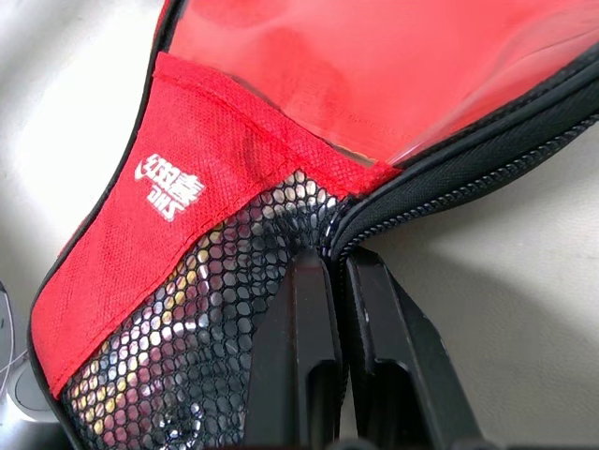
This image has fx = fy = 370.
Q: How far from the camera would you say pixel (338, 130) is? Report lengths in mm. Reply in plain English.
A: The distance between the lens and pixel (338, 130) is 103 millimetres.
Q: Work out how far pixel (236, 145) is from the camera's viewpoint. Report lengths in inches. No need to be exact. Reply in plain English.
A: The estimated depth of pixel (236, 145) from the camera is 4 inches.
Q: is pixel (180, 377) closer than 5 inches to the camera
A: Yes
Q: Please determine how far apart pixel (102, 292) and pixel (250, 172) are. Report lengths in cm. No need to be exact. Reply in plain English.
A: The Euclidean distance from pixel (102, 292) to pixel (250, 172) measures 6 centimetres.
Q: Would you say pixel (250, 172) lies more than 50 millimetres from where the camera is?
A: Yes
